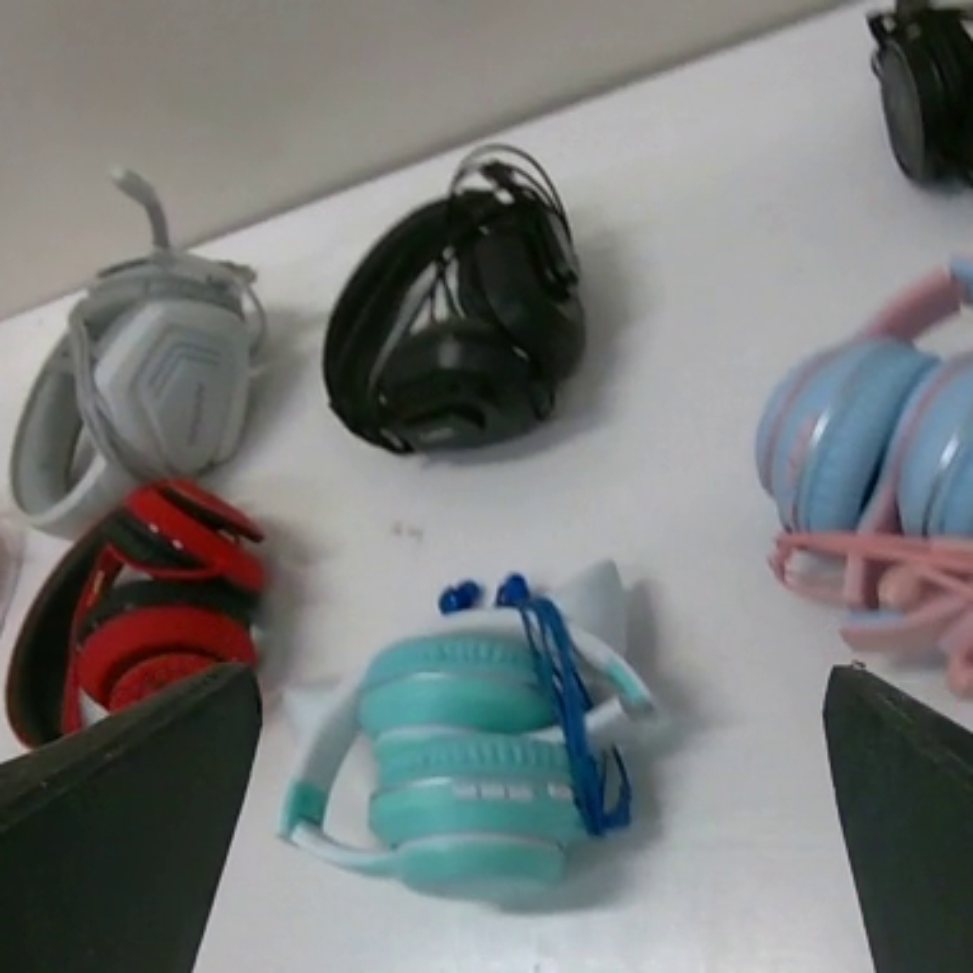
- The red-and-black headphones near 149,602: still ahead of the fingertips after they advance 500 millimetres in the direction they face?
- no
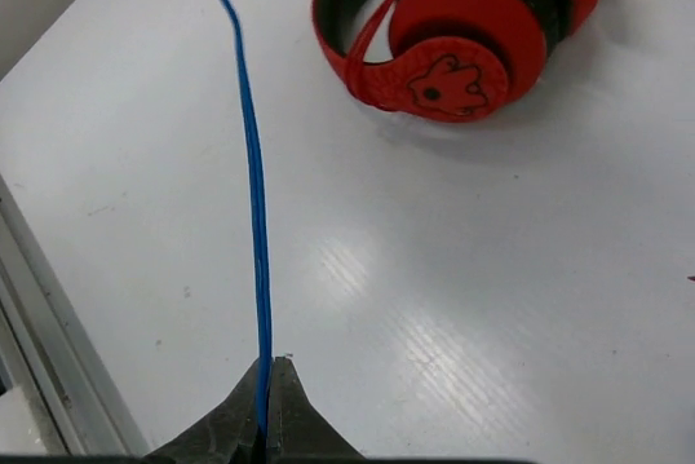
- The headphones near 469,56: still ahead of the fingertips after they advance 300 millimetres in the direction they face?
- no
